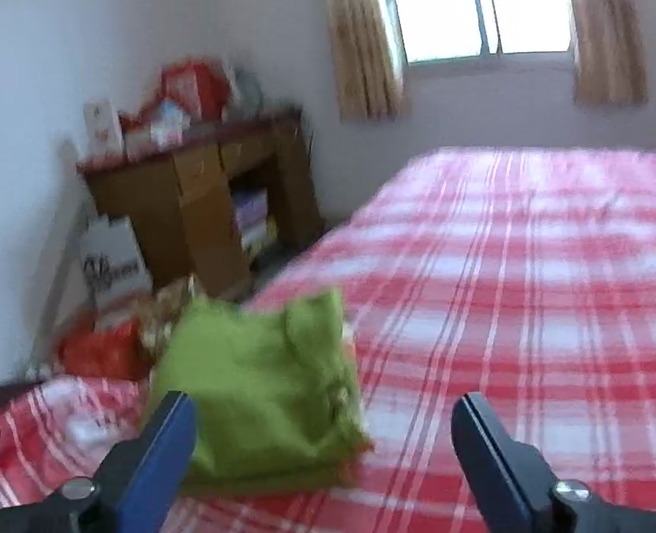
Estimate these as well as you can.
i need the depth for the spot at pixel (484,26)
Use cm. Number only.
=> 196.9
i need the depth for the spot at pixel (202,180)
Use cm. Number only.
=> 171.7
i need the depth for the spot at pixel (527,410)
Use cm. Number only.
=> 34.8
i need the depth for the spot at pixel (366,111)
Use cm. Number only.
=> 224.2
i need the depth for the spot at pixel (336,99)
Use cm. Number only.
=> 236.1
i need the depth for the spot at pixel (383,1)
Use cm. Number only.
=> 201.5
